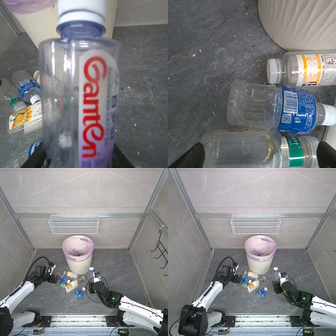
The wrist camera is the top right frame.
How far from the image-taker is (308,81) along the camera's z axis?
175 mm

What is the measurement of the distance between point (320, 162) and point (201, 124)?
0.183 m

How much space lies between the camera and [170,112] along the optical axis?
0.210 m

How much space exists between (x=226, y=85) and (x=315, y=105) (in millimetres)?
151

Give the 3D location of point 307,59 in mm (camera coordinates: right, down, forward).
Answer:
(85, -34, 170)

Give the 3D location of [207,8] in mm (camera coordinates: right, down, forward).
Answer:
(-95, -152, 259)

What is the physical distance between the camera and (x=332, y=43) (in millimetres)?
177

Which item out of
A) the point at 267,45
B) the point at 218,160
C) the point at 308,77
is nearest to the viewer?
the point at 218,160

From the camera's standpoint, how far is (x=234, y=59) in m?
0.232

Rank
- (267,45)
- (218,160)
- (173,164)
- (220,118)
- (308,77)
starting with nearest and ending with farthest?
1. (173,164)
2. (218,160)
3. (308,77)
4. (220,118)
5. (267,45)

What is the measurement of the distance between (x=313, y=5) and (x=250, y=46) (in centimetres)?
13.4

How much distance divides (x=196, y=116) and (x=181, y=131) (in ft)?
0.105

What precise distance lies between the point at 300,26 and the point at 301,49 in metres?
0.054

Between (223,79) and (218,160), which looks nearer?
(218,160)

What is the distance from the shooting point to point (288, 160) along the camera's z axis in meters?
0.148

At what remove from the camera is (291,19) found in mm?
162

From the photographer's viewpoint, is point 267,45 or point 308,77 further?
point 267,45

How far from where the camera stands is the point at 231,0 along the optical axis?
0.265 meters

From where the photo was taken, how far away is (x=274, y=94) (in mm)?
157

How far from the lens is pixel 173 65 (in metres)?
0.230

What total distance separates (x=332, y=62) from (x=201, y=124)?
0.232m

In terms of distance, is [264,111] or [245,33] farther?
[245,33]

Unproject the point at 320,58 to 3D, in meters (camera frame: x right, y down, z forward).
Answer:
(0.105, -0.036, 0.170)
